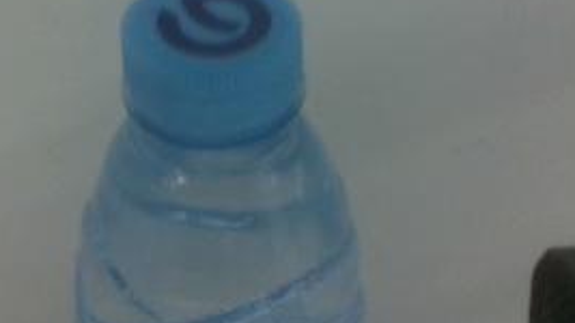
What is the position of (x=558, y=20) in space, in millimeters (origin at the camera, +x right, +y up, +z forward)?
(124, 65, 454)

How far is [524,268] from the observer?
1.135 feet

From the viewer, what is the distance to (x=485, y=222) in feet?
1.183

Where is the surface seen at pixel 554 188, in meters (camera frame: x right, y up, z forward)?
(0.099, -0.010, 0.374)

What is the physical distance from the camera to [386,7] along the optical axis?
461 millimetres

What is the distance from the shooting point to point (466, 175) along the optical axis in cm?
37.9

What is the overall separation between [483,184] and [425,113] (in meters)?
0.045

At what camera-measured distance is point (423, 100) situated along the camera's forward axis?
41.1 cm

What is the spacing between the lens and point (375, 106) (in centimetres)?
40.9

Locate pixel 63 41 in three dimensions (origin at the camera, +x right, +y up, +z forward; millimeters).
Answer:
(-103, 55, 440)

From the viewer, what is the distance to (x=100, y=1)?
46.5cm

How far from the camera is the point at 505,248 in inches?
13.87

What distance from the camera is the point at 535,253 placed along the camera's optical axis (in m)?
0.351
